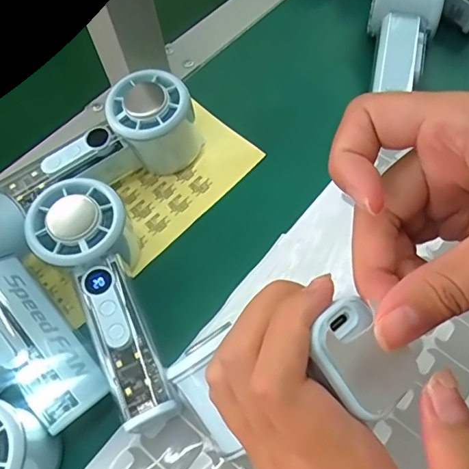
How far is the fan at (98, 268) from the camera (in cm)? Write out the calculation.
Endpoints: (54, 184), (174, 415)
Physical size ≈ 16.0 cm
Size in pixels = √((174 - 54)² + (415 - 184)²) = 260 px
Focal length ≈ 480 px
Distance from the camera = focal length · physical size / size in pixels = 480 · 16.0 / 260 = 29.5 cm
